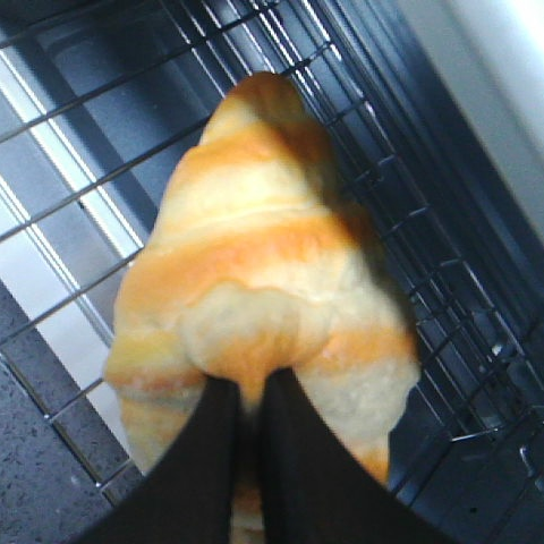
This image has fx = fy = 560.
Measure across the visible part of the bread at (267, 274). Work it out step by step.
Physical size ~ 6.4 cm
Edges: (132, 268), (390, 280)
Size in pixels = sqrt((390 - 132)**2 + (280 - 268)**2) = 258 px
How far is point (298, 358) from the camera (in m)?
0.116
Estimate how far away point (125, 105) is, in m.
0.226
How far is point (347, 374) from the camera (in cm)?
12.1
